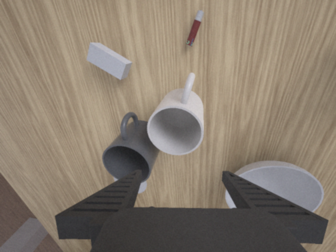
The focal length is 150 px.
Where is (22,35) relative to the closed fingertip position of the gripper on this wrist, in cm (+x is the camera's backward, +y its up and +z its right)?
(-16.6, 20.7, -28.3)

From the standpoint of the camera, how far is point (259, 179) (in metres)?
0.328

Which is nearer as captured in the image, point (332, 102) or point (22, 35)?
point (332, 102)

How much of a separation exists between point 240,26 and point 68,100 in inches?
13.83

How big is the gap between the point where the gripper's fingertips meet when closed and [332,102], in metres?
0.282

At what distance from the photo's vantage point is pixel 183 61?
25.0 cm

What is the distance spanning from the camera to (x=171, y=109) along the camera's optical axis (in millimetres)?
291

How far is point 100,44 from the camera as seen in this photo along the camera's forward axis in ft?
0.842

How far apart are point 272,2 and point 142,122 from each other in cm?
26.9

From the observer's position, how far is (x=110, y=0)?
23.0 centimetres

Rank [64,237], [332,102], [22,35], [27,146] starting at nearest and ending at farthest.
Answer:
1. [64,237]
2. [332,102]
3. [22,35]
4. [27,146]

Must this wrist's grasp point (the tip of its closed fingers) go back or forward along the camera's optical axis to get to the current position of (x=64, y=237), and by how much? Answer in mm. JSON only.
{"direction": "back", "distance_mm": 46}

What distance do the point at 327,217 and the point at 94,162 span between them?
0.580m

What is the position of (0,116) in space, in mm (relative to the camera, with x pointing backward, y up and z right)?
(-402, 24, -443)

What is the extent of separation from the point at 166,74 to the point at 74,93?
0.667 ft

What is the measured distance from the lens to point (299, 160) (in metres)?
0.294

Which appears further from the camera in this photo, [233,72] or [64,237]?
[233,72]

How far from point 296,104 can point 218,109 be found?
0.121 m

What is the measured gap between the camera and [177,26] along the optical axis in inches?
9.02

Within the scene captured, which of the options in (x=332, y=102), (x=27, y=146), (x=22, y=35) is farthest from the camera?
(x=27, y=146)

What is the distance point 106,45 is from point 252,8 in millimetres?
228

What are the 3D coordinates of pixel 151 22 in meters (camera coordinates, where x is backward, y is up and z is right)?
(-0.233, 0.159, -0.025)

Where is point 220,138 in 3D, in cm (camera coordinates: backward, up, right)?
(-30.4, -2.5, 10.6)

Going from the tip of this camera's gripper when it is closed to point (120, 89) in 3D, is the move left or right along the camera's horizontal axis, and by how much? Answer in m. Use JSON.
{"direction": "left", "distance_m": 0.104}

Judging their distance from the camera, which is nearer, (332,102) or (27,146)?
(332,102)

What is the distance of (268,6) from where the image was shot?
0.653 feet

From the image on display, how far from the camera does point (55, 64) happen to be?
299mm
